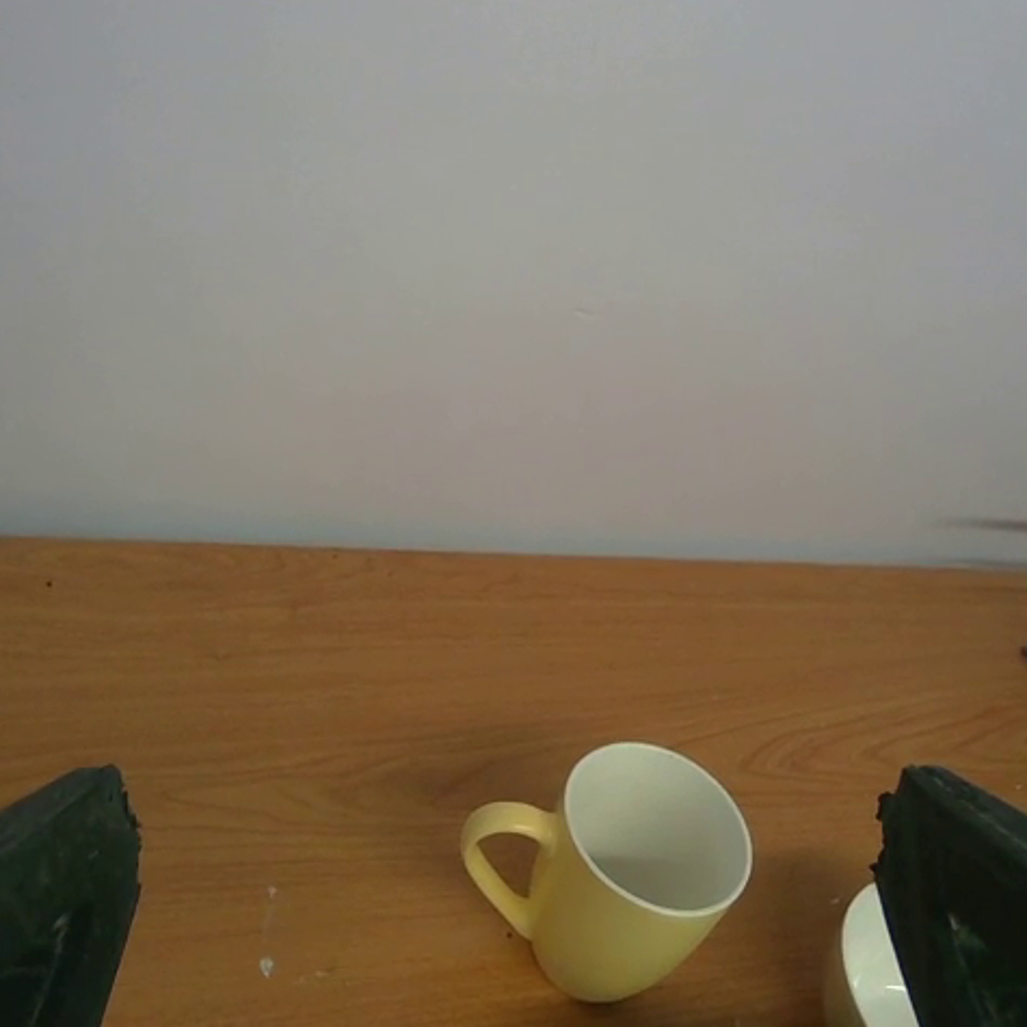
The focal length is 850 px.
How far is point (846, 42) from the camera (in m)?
0.47
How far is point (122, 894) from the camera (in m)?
0.09
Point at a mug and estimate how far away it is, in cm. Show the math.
Pixel: (643, 872)
Opposite edges: (518, 934), (714, 780)
Span in pixels = sqrt((714 - 518)^2 + (934 - 780)^2) = 249 px
Physical span ≈ 11.2 cm
Distance = focal length * physical span / span in pixels = 850 * 11.2 / 249 = 38.2 cm
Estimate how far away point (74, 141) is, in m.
0.42
